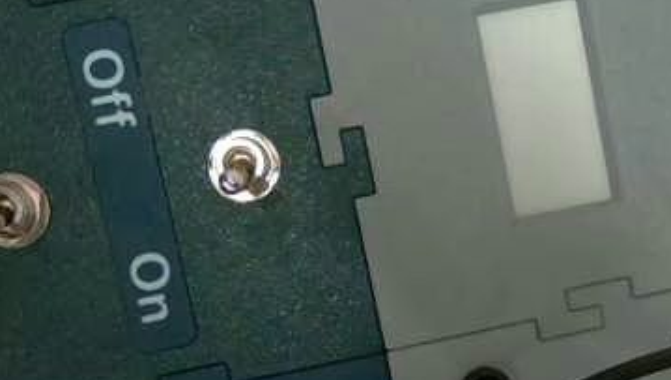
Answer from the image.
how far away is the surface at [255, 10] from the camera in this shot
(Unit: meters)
0.195 m.
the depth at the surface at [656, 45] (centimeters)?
19.0 cm.
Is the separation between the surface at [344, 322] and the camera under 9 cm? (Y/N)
N.
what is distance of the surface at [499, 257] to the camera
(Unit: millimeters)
190 mm.
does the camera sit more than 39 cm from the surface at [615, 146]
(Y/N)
N.
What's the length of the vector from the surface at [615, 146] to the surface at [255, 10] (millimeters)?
92 mm.
